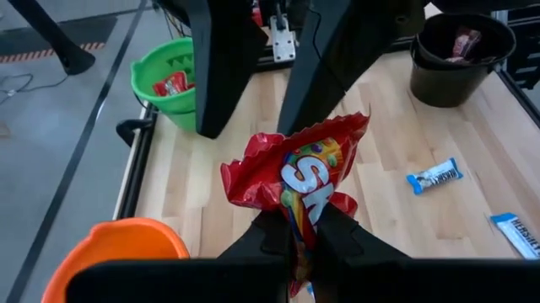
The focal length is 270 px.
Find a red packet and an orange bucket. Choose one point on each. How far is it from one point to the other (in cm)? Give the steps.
Red packet: at (288, 175), depth ≈ 8.6 cm
Orange bucket: at (133, 238), depth ≈ 35.3 cm
Difference in the image plane ≈ 21.2 cm
Depth difference = 35.3 - 8.6 = 26.7 cm
Distance = √(difference in the image plane² + depth difference²) = √(21.2² + 26.7²) = 34.1 cm
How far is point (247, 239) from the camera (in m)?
0.066
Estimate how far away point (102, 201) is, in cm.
151.7
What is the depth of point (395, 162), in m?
0.472
